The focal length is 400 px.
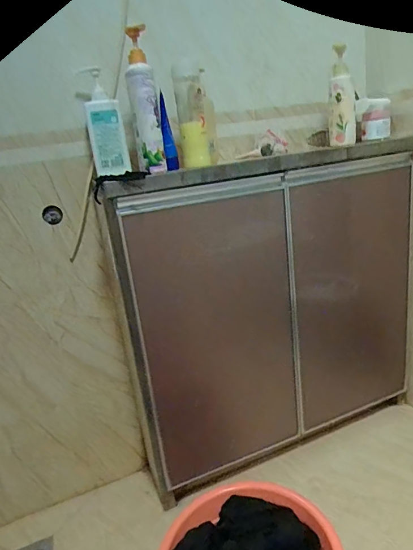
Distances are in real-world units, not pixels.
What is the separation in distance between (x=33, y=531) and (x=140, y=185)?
939 mm

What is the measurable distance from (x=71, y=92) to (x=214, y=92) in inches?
12.67

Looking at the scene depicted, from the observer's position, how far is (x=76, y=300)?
961 millimetres

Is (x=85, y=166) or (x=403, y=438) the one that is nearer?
(x=85, y=166)

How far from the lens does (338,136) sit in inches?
37.57

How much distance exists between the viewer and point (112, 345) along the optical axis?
3.493ft

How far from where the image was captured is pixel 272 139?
961mm

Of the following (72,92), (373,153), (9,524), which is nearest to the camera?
(72,92)

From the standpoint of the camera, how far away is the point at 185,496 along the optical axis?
1.006 metres

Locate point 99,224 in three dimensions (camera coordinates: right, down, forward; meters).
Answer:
(-0.244, -0.116, 0.918)

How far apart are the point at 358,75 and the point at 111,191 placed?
0.763 m

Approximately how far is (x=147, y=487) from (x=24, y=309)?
0.587 m

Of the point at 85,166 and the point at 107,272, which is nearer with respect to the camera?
the point at 85,166

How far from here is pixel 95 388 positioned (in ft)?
3.582

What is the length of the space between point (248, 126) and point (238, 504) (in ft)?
2.875

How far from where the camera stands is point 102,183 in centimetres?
72.9

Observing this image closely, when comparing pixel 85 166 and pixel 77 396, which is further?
pixel 77 396

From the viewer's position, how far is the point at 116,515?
3.449 ft

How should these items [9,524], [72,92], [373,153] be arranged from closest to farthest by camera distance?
[72,92] → [373,153] → [9,524]

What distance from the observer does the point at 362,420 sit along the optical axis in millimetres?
1190

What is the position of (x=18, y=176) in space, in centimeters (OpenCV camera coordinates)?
(-37.0, -19.4, 78.8)

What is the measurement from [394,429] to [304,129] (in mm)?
861

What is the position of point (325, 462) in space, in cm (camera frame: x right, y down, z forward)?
(31.0, 49.1, 104.7)
